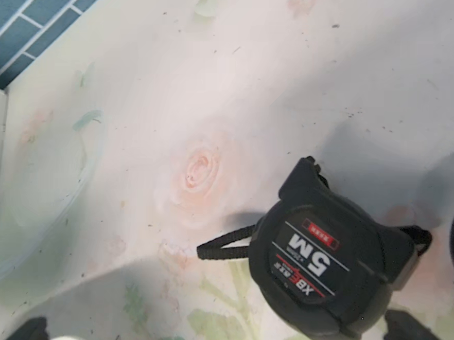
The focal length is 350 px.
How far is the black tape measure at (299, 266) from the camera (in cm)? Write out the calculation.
Real span ≈ 6.0 cm
Endpoints: (272, 307), (346, 198)
Span in the image = √((346 - 272)² + (307 - 198)²) = 132 px
Distance from the camera = focal length · real span / span in the image = 350 · 6.0 / 132 = 15.9 cm
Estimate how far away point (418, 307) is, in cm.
17.1
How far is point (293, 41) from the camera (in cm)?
26.8
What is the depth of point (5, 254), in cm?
41.7
